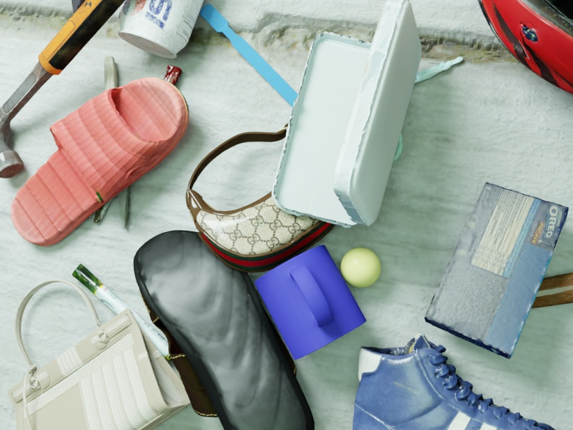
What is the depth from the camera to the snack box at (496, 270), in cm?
59.9
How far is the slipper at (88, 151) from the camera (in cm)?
68.6
